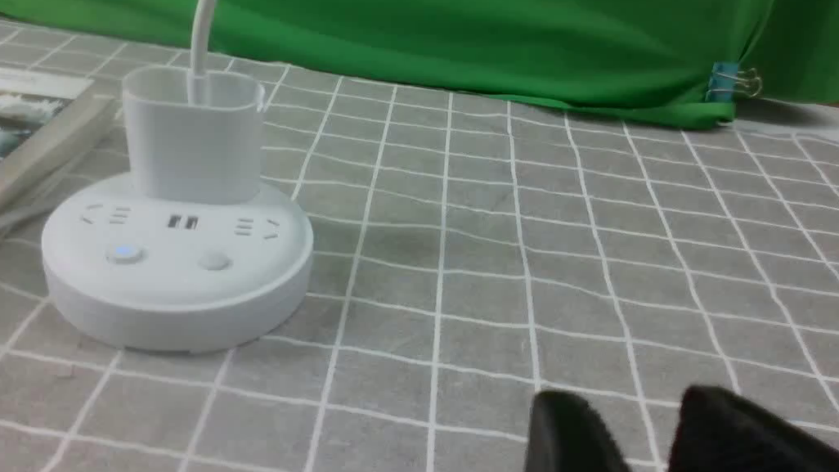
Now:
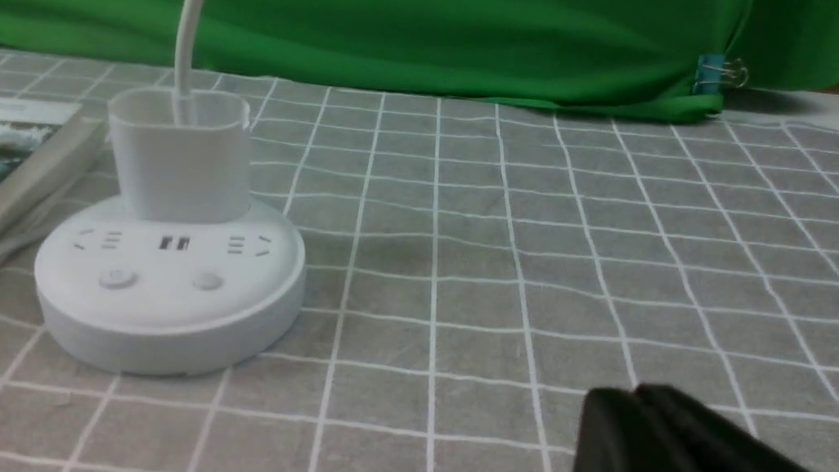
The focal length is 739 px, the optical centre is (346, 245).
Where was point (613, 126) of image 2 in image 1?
[625, 129]
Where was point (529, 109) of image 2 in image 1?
[541, 108]
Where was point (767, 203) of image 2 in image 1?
[775, 213]
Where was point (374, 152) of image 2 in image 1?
[384, 143]
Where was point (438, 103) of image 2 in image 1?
[450, 97]
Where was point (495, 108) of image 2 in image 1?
[507, 105]
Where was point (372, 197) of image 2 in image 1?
[381, 187]
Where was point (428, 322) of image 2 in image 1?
[433, 313]
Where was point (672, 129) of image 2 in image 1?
[683, 135]
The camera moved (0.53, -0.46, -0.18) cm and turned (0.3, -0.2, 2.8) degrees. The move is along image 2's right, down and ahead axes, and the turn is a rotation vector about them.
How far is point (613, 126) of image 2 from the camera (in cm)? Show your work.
Same point in image 1: (625, 129)
Lens distortion: small
Corrected for the turn = (625, 129) rotated by (-0.3, 0.2, -2.8) degrees = (622, 119)
Disparity in x = 622 - 613 = 9 px, too small to triangulate
Depth by eye: about 61.6 cm
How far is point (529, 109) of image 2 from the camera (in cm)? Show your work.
Same point in image 1: (541, 108)
Lens distortion: small
Corrected for the turn = (541, 108) rotated by (-0.3, 0.2, -2.8) degrees = (537, 102)
Disparity in x = 537 - 529 = 8 px, too small to triangulate
Depth by eye: about 63.8 cm
